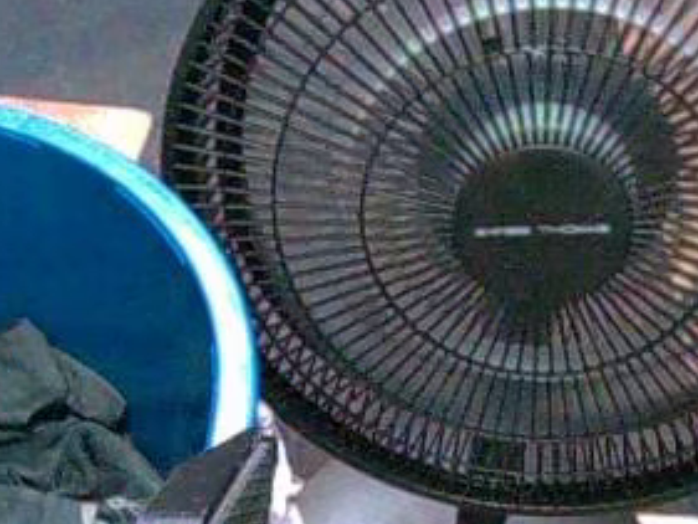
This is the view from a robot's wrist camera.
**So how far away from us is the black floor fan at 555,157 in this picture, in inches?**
16.8

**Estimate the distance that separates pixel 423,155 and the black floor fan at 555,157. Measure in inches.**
2.2

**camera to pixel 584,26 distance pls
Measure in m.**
0.405

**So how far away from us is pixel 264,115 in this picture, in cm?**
44.0

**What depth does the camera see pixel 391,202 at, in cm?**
44.9

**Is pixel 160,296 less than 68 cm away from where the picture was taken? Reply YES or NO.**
YES

